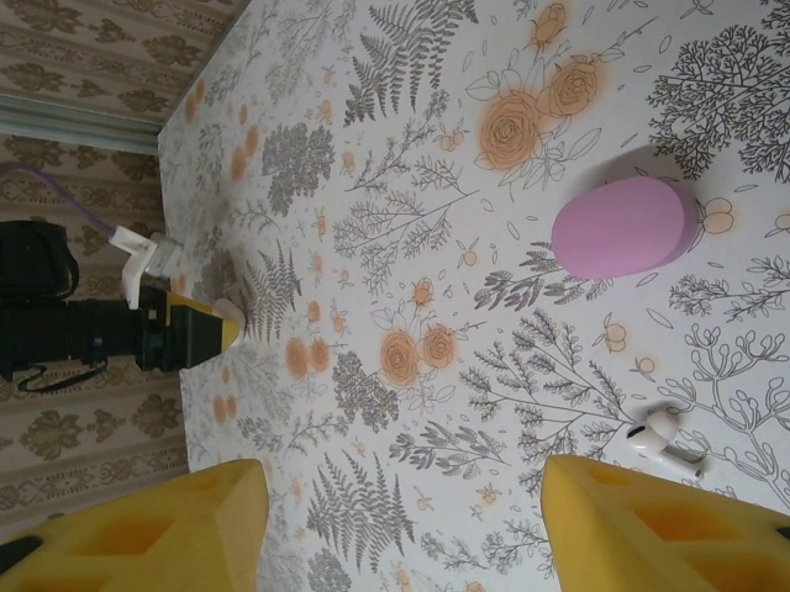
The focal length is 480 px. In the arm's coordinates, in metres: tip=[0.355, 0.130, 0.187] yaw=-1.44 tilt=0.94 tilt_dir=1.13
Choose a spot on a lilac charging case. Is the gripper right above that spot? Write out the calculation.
Lilac charging case: at (626, 227)
Where the gripper would land: (702, 376)
Gap right in the picture ~ -0.020 m
Gap up in the picture ~ 0.064 m
Picture right, in the arm's axes = (cos(yaw), sin(yaw)) = (cos(-1.44), sin(-1.44)) = (0.130, -0.991)
Picture up, in the arm's axes = (-sin(yaw), cos(yaw)) = (0.991, 0.130)
Move = gap right * picture right + gap up * picture up = -0.020 * (0.130, -0.991) + 0.064 * (0.991, 0.130) = (0.061, 0.028) m
New position = tip + move = (0.355, 0.130) + (0.061, 0.028) = (0.416, 0.158) m
Length of the move = sqrt(0.061**2 + 0.028**2) = 0.067 m
Lined up (within 0.02 m)? 0.067 >= 0.02, so no
